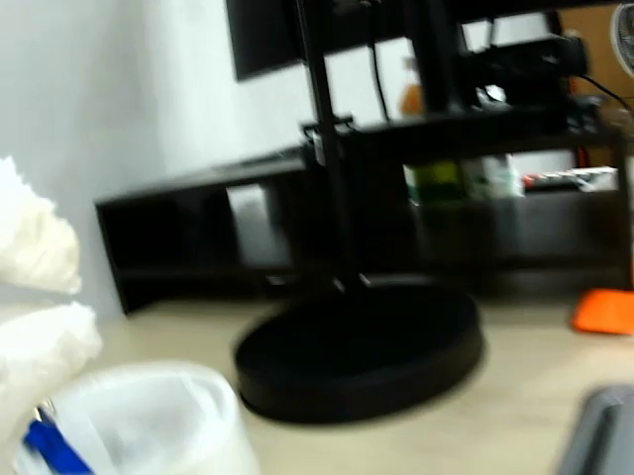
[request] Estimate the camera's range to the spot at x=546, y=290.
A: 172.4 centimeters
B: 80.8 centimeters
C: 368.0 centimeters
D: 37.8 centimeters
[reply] D: 37.8 centimeters
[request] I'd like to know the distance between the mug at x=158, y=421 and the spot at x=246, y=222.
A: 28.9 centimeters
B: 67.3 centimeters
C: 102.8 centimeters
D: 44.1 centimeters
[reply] D: 44.1 centimeters
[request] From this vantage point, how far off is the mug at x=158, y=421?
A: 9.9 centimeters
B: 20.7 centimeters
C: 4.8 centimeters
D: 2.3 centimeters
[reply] B: 20.7 centimeters
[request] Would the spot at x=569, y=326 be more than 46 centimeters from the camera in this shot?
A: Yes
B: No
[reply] B: No
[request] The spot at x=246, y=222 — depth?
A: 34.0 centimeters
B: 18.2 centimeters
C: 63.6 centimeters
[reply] C: 63.6 centimeters
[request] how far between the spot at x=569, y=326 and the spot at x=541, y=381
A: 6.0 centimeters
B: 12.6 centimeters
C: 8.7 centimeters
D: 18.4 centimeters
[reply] A: 6.0 centimeters
